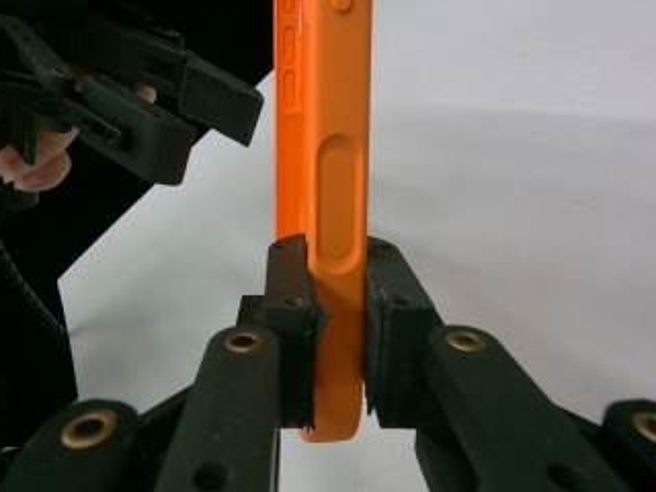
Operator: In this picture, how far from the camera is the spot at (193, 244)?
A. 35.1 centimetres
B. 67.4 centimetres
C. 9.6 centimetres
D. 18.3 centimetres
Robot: A
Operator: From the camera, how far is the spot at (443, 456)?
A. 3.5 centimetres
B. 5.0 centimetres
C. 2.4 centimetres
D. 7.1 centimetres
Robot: D
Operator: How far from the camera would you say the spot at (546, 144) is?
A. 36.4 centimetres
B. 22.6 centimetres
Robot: B
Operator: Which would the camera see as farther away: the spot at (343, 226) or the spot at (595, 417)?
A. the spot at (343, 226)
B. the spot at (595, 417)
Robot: B
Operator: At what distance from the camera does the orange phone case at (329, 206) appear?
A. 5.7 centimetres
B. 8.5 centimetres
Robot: B
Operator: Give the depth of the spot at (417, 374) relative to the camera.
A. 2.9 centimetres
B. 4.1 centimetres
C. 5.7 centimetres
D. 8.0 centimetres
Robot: D
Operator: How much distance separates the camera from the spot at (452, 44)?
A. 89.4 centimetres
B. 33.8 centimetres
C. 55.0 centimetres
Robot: B
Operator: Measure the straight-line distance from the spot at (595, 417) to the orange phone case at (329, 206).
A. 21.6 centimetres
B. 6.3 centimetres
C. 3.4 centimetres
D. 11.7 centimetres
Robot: D
